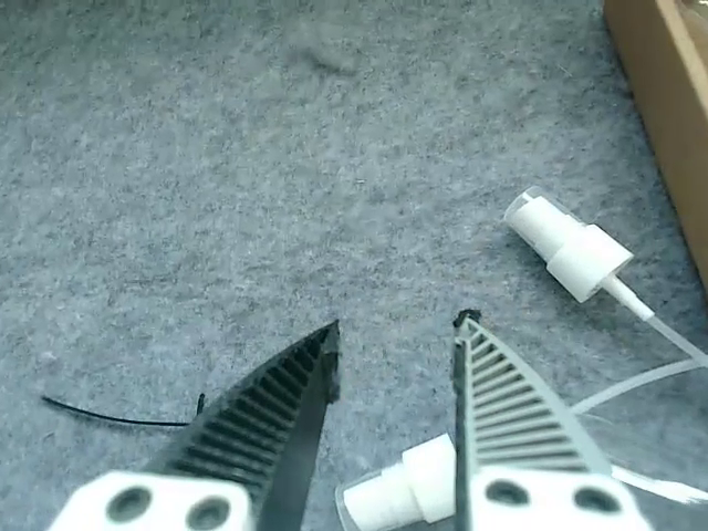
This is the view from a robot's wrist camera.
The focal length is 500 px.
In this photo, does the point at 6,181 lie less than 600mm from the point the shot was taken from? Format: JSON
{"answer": true}
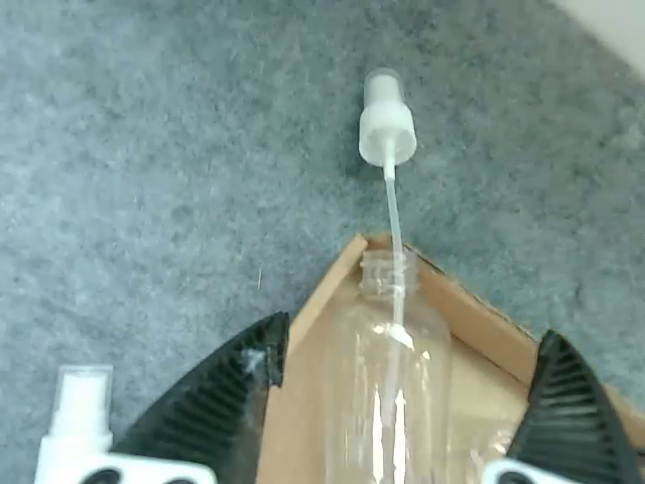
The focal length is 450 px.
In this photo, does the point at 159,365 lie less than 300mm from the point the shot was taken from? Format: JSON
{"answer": true}
